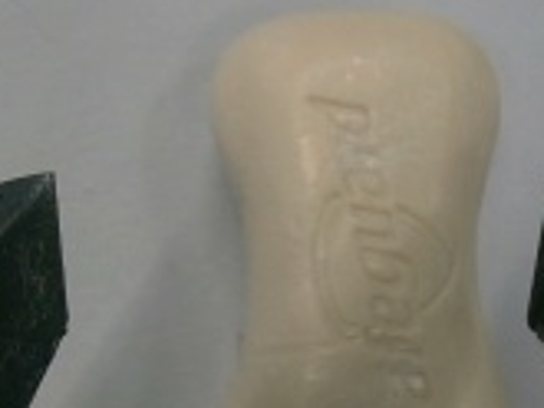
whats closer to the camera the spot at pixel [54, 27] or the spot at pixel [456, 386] spot at pixel [456, 386]
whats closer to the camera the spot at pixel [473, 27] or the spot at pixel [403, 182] spot at pixel [403, 182]
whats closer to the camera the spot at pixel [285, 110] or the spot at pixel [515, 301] spot at pixel [285, 110]
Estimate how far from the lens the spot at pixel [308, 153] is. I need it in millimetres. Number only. 116
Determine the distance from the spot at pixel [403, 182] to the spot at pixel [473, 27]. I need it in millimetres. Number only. 55
